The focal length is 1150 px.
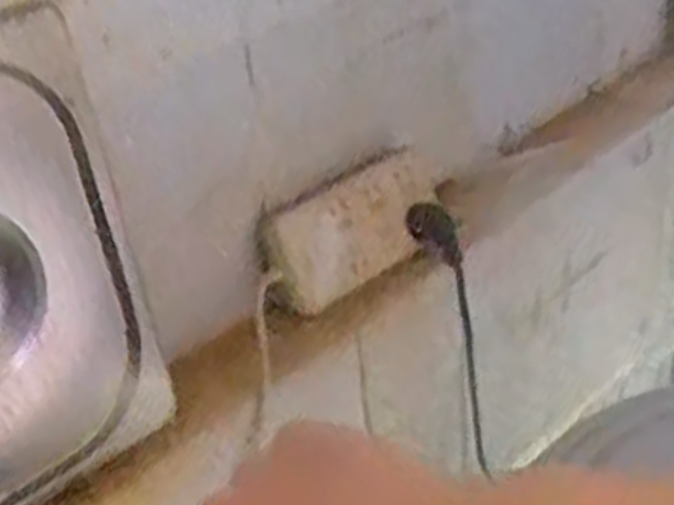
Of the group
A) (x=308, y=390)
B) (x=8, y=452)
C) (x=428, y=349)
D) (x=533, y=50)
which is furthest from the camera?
(x=533, y=50)

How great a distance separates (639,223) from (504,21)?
0.312m

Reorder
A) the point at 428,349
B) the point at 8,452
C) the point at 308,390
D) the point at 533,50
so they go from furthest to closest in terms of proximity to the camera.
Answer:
the point at 533,50, the point at 428,349, the point at 308,390, the point at 8,452

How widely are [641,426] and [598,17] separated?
0.461 metres

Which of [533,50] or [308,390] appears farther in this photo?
[533,50]

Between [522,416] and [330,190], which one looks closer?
[330,190]

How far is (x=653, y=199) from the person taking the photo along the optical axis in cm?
129.8

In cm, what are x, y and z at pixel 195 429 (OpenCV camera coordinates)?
(-10.5, 13.2, 84.4)

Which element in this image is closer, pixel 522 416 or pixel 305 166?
pixel 305 166

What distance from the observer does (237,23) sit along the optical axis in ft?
2.835

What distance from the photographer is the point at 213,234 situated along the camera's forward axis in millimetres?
883

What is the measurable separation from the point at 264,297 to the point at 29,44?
0.305m

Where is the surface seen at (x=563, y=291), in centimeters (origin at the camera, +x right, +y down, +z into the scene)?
(22.7, 4.0, 118.5)

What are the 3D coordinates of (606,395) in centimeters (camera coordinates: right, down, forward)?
(30.6, 16.3, 134.3)

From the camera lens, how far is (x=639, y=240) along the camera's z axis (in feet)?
4.225

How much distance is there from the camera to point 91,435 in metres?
0.789

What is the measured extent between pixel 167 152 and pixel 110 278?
0.345ft

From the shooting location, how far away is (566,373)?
1.250 meters

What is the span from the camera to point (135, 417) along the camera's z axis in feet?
2.678

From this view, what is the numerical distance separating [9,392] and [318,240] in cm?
31.6

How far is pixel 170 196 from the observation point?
32.84 inches

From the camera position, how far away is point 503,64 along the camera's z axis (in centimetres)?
112.2

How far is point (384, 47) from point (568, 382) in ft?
1.514
